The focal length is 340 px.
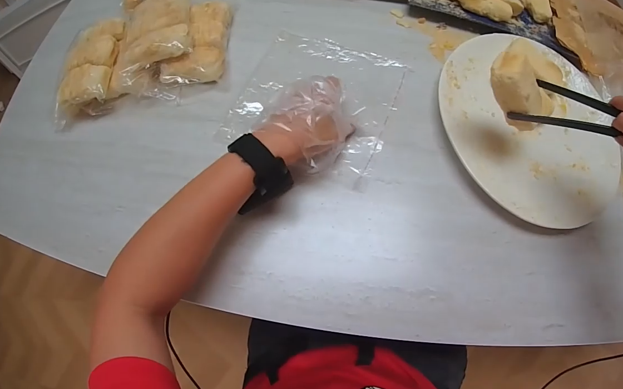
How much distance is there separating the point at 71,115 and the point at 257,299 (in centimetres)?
40.9

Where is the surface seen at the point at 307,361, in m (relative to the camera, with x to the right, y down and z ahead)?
(-0.010, 0.238, 0.446)

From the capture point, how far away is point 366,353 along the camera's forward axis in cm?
43.8

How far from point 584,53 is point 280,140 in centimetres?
58.1

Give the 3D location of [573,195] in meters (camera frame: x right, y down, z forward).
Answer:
(0.347, -0.002, 0.355)

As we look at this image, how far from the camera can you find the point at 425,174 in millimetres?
389

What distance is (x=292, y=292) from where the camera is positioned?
35.6 centimetres

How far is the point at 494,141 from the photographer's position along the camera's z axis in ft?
1.258

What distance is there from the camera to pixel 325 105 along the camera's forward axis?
1.115ft

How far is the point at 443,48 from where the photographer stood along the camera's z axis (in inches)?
17.54

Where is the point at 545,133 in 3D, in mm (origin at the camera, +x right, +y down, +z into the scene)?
(326, -92, 392)

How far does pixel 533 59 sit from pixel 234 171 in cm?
42.5

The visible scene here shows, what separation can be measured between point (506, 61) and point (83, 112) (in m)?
0.564

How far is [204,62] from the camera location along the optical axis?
16.42 inches

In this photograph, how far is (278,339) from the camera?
0.523 m

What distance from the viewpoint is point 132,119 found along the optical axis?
1.408 feet

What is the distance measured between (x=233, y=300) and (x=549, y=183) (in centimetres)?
41.4

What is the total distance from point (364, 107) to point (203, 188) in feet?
0.772
